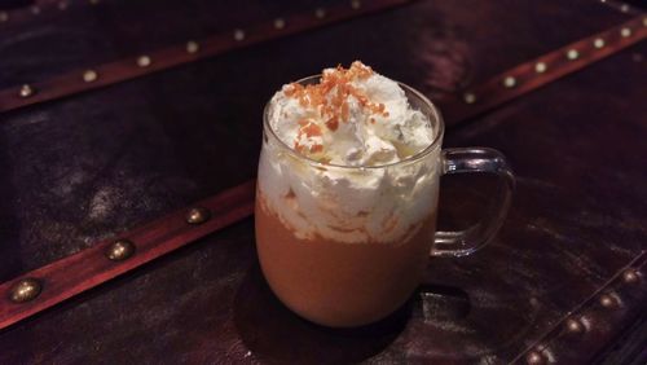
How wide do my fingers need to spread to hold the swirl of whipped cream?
8.4cm
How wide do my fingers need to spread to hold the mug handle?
3.6cm
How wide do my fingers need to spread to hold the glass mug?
11.5cm
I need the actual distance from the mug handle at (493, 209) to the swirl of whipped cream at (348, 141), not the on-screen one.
9.5cm
